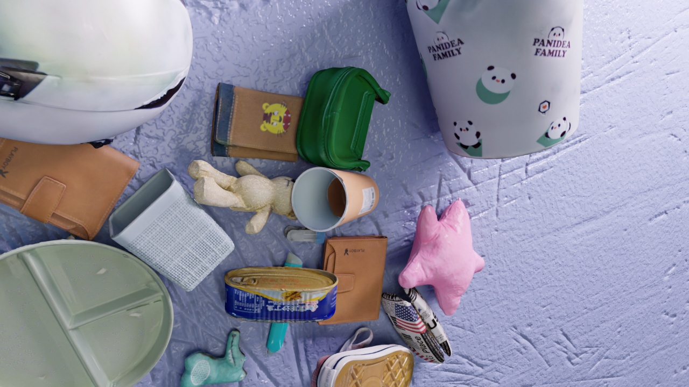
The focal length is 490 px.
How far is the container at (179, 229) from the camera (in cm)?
57.8
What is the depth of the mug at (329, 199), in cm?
64.4
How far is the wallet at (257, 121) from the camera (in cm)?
62.5
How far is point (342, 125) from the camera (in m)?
0.61
